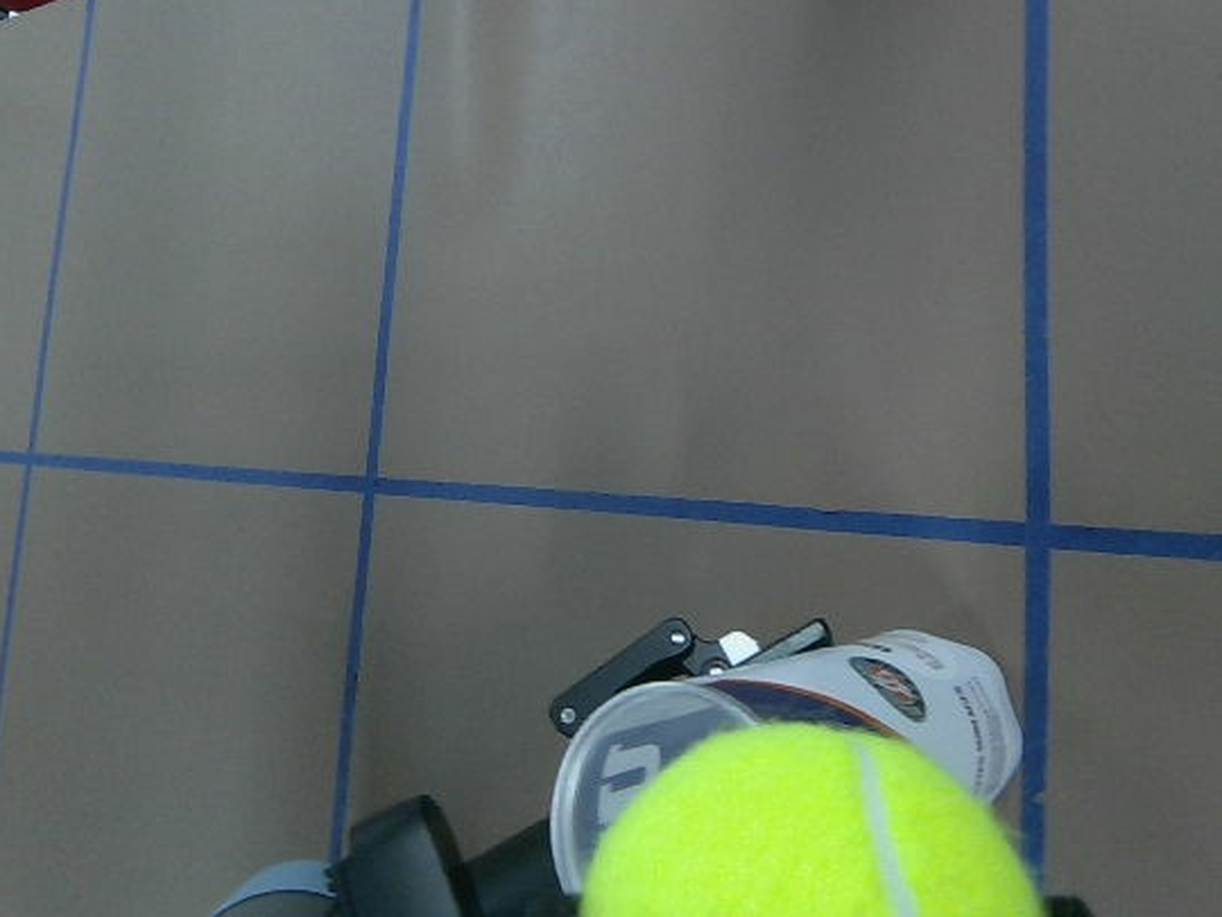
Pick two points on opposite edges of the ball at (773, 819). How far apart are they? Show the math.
Actual size ≈ 5.1 cm
Endpoints: (618, 819), (994, 819)
Apparent size = 994 − 618 = 376 px
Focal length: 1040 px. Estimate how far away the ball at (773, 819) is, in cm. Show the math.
Distance from the camera = focal length × actual size / apparent size = 1040 × 5.1 / 376 = 14.1 cm
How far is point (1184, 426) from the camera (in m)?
0.408
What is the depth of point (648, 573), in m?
0.526
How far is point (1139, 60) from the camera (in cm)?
43.5
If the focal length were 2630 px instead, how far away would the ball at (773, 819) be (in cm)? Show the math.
Distance from the camera = focal length × actual size / apparent size = 2630 × 5.1 / 376 = 35.7 cm
